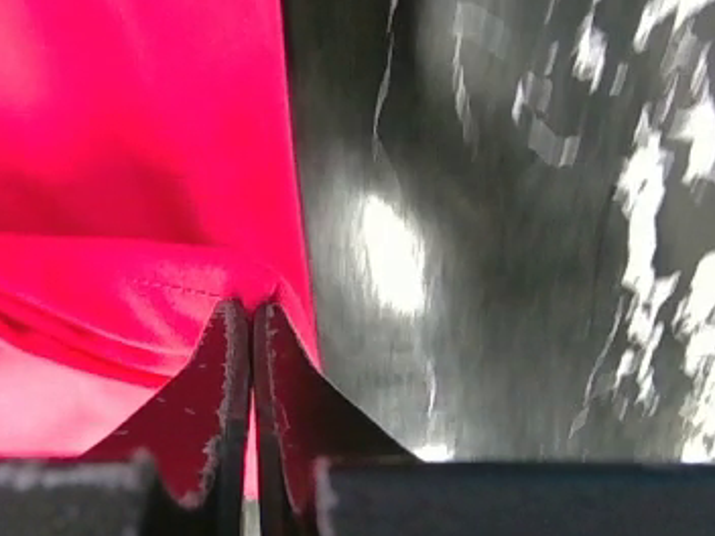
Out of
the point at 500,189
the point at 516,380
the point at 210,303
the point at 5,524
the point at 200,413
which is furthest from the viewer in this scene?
the point at 516,380

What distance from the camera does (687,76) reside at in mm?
202

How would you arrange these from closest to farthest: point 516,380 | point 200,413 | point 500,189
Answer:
point 200,413, point 500,189, point 516,380

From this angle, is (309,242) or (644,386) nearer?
(309,242)

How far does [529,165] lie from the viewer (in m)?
0.212

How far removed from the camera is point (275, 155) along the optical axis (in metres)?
0.200

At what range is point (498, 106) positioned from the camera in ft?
0.669

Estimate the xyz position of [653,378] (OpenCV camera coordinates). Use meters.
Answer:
(0.085, 0.032, 0.244)

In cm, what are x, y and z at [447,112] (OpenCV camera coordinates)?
(2.3, -3.9, 20.4)

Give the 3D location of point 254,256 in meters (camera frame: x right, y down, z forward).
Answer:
(-0.027, -0.003, 0.205)

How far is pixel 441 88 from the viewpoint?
0.201 metres

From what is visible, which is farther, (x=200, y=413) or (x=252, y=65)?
(x=252, y=65)

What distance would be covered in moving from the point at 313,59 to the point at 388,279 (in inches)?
2.56

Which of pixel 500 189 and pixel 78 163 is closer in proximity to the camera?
pixel 78 163

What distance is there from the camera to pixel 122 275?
191mm

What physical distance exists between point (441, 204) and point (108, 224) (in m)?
0.088

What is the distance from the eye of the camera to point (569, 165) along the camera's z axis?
0.212 m

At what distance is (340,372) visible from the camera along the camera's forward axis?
0.785ft

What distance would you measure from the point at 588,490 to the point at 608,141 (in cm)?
18.6

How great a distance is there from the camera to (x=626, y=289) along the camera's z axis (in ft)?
0.753

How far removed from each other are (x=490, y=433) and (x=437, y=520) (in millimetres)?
224

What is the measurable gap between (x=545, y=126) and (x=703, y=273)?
6.3cm

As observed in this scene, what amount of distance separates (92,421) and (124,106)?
0.082 m
